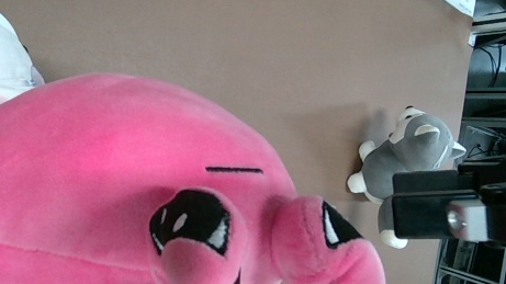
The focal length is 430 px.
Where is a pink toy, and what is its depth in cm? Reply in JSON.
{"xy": [101, 194], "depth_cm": 16.2}
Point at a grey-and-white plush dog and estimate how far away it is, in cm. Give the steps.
Position in the image: (420, 145)
Opposite edges: (348, 182), (445, 124)
Apparent size = √((445 − 348)² + (182 − 124)²) = 113 px
Physical size ≈ 20.4 cm
Distance from the camera = focal length × physical size ÷ apparent size = 430 × 20.4 ÷ 113 = 77.6 cm
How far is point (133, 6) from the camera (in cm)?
54.7
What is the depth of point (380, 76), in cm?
87.6
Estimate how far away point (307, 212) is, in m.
0.170
